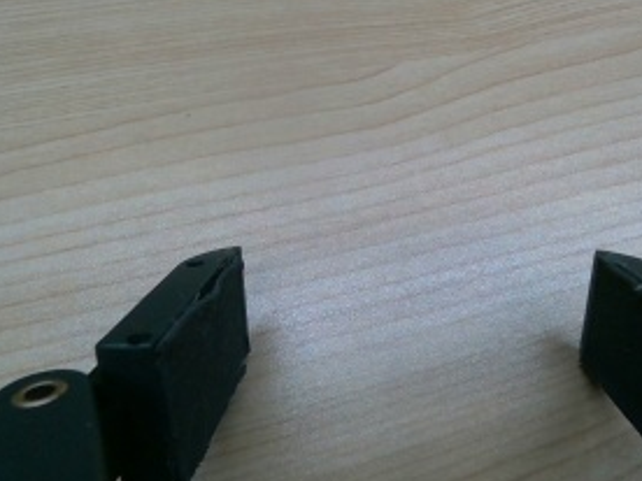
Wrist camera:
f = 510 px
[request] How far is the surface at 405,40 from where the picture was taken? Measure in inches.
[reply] 6.1 inches
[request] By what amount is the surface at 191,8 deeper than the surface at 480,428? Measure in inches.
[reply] 2.8 inches
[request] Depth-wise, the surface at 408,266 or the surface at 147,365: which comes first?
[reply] The surface at 147,365
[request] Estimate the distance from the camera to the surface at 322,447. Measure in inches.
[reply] 3.9 inches
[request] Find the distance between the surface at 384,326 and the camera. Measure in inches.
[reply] 4.3 inches
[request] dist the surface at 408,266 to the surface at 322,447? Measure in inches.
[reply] 1.7 inches
